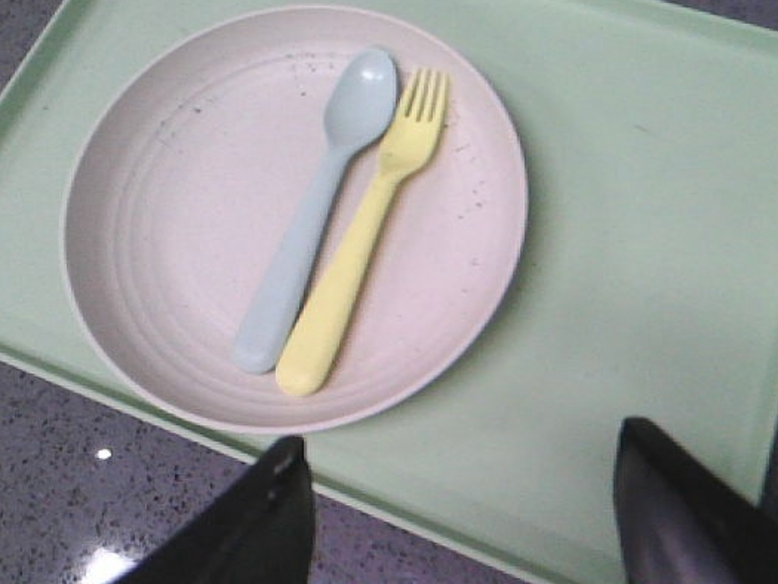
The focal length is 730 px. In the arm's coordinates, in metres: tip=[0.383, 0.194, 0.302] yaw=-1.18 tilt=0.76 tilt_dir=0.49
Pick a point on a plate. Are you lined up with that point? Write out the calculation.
Plate: at (196, 166)
Going straight down, the gripper lands at: (517, 542)
Error right in the image ≈ -0.141 m
Error up in the image ≈ 0.165 m
Image right, in the arm's axes = (cos(yaw), sin(yaw)) = (cos(-1.18), sin(-1.18)) = (0.381, -0.925)
Image up, in the arm's axes = (-sin(yaw), cos(yaw)) = (0.925, 0.381)
Move = error right * image right + error up * image up = -0.141 * (0.381, -0.925) + 0.165 * (0.925, 0.381) = (0.099, 0.193) m
New position = tip + move = (0.383, 0.194) + (0.099, 0.193) = (0.482, 0.387) m
Length of the move = sqrt(0.099^2 + 0.193^2) = 0.217 m
Lined up (within 0.02 m)? 0.217 >= 0.02, so no
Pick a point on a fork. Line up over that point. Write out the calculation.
Fork: at (409, 143)
Going straight down, the gripper lands at: (517, 542)
Error right in the image ≈ -0.041 m
Error up in the image ≈ 0.171 m
Image right, in the arm's axes = (cos(yaw), sin(yaw)) = (cos(-1.18), sin(-1.18)) = (0.381, -0.925)
Image up, in the arm's axes = (-sin(yaw), cos(yaw)) = (0.925, 0.381)
Move = error right * image right + error up * image up = -0.041 * (0.381, -0.925) + 0.171 * (0.925, 0.381) = (0.143, 0.103) m
New position = tip + move = (0.383, 0.194) + (0.143, 0.103) = (0.526, 0.297) m
Length of the move = sqrt(0.143^2 + 0.103^2) = 0.176 m
Lined up before the move (within 0.02 m)? 0.176 >= 0.02, so no
